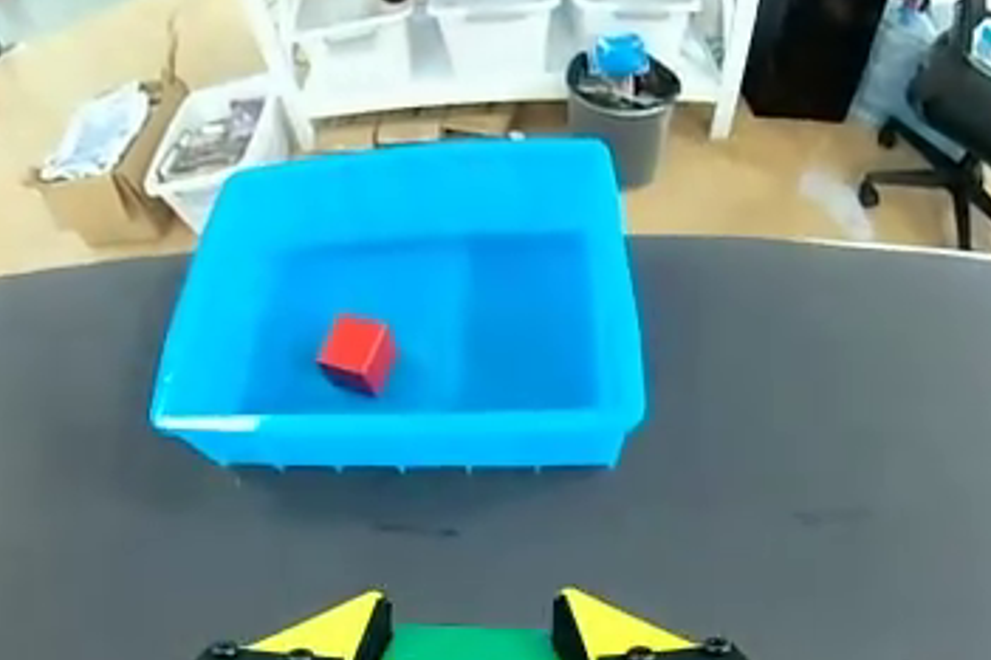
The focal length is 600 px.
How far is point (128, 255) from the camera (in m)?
1.381
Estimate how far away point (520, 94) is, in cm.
132.4
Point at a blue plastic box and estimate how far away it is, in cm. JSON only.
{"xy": [484, 246], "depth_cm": 35.7}
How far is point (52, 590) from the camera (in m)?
0.274
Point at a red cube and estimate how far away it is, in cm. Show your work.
Pixel: (357, 353)
Edge pixels: (326, 338), (390, 367)
Apparent size = √((390 - 326)² + (367 - 338)²) = 70 px
Actual size ≈ 3.7 cm
Distance = focal length × actual size / apparent size = 600 × 3.7 / 70 = 31.7 cm
